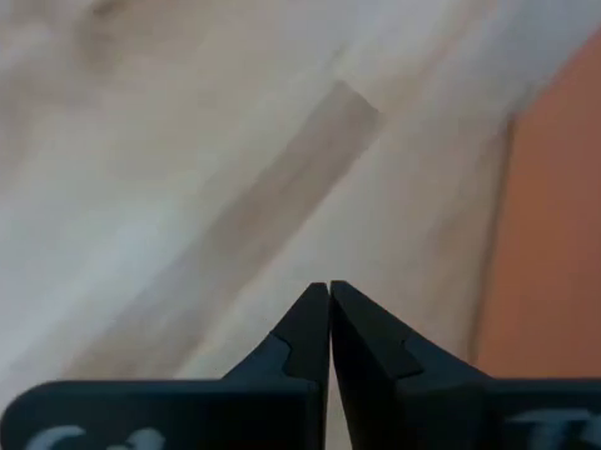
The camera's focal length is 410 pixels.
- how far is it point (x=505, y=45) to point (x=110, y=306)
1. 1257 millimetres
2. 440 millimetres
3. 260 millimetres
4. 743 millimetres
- 3. 260 millimetres
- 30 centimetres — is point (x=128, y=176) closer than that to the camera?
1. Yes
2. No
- 1. Yes
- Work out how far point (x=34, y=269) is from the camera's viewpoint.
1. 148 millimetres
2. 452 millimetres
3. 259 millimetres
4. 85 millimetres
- 1. 148 millimetres
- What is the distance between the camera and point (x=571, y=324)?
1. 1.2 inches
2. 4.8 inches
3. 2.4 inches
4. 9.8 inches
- 2. 4.8 inches
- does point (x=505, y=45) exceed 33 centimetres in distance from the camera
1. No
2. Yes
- 1. No
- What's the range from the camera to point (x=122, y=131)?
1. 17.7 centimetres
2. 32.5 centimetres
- 1. 17.7 centimetres
